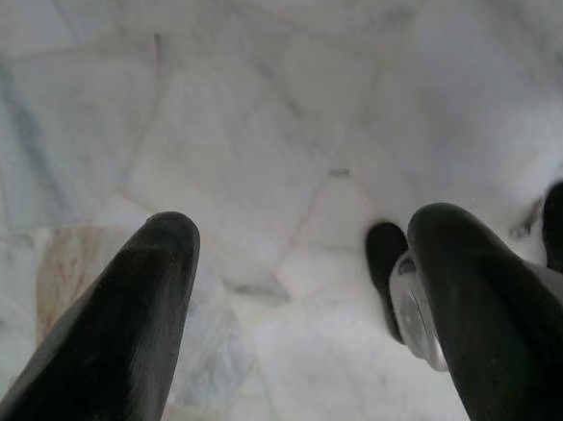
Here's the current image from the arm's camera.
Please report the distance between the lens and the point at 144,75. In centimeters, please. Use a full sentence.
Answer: In camera coordinates, the point at 144,75 has a depth of 67.5 centimeters.
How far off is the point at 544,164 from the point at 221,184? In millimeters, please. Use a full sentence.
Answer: The actual distance between the point at 221,184 and the point at 544,164 is close to 506 millimeters.
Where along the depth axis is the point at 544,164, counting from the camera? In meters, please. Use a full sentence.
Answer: From where the picture was taken, the point at 544,164 is about 0.593 meters away.
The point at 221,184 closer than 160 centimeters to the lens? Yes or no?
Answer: Yes.
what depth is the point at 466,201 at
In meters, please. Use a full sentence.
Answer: In this image, the depth of the point at 466,201 is roughly 0.609 meters.
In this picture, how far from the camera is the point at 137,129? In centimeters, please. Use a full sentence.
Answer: Along the camera's viewing axis, the point at 137,129 is 68.2 centimeters out.
